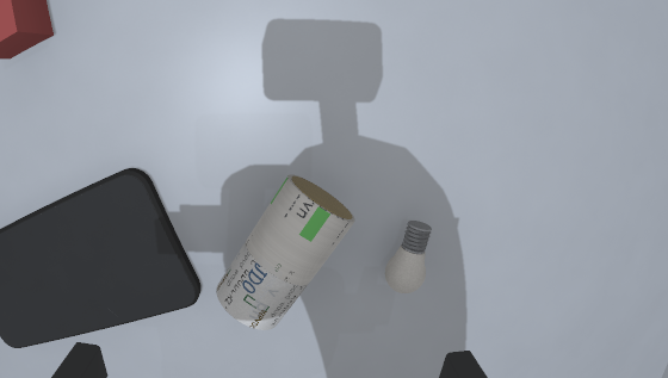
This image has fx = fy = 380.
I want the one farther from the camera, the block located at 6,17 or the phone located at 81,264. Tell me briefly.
The phone, it's more distant.
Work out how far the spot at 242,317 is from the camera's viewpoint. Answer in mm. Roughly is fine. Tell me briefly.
Somewhere near 148 millimetres.
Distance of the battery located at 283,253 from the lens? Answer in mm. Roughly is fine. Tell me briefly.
Its depth is about 142 millimetres.
